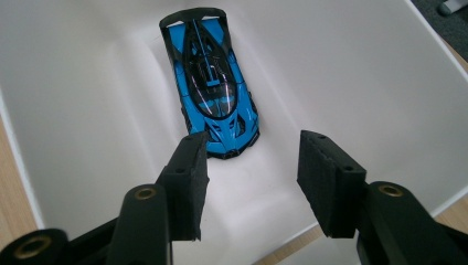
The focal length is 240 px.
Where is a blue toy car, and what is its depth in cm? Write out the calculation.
Location: (219, 106)
Edges: (179, 93), (241, 73)
Size in the image = sqrt((241 - 179)^2 + (93 - 73)^2) = 65 px
True size: about 6.1 cm
Distance from the camera = focal length * true size / size in the image = 240 * 6.1 / 65 = 22.5 cm
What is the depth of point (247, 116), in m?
0.220
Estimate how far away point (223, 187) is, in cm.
22.7
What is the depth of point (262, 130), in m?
0.242
